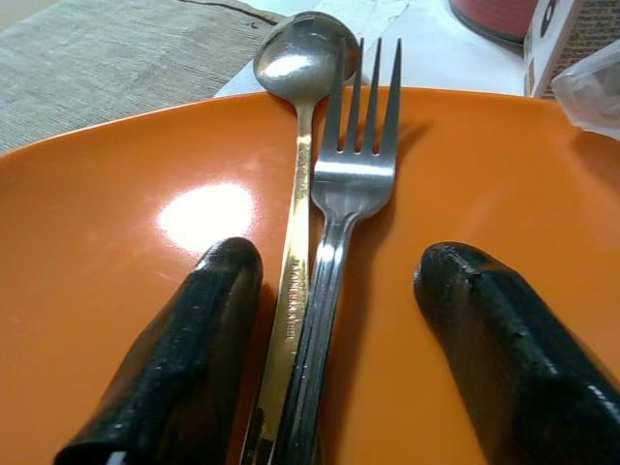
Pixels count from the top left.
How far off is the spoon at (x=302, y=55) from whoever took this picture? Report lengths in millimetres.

Approximately 144mm.

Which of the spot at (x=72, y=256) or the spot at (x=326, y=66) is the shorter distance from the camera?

The spot at (x=72, y=256).

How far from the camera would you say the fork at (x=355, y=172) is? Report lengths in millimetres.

Approximately 117mm.

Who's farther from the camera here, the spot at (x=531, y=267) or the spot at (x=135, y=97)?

The spot at (x=135, y=97).

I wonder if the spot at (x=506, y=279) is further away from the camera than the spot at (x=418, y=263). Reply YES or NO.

NO.

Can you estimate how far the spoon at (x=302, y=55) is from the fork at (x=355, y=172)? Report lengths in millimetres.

Approximately 57mm.

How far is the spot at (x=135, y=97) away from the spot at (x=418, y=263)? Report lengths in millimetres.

Approximately 145mm.

